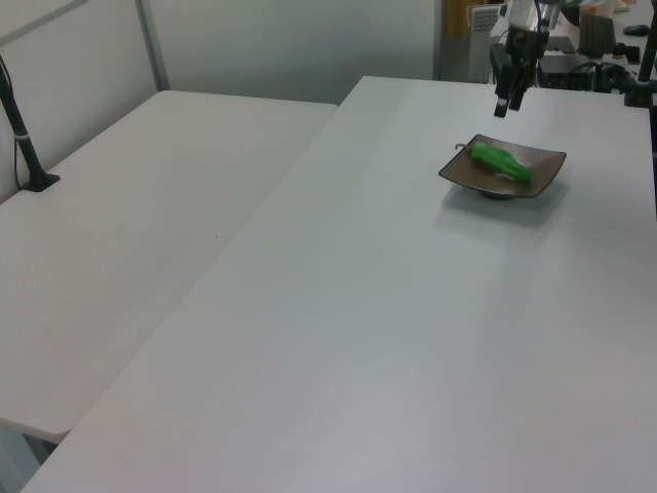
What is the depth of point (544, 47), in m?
1.18
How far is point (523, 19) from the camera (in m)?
1.15
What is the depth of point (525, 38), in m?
1.16
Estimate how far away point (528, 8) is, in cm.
113.8
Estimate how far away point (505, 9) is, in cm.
121.7
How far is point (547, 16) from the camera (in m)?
1.14
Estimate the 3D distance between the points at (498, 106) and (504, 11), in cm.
18.6
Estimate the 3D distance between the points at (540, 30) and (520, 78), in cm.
9.1
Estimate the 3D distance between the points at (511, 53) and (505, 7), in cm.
10.3
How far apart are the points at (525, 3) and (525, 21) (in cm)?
3.0
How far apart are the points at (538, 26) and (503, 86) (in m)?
0.12
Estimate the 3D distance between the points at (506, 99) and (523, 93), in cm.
9.9
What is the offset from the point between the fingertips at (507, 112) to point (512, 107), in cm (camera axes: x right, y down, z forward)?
2.0, -1.8, 3.4
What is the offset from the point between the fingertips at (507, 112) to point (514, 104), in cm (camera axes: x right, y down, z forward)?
2.3, -2.3, 3.0
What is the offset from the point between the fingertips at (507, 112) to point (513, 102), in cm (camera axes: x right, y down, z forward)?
2.1, -2.8, 3.0
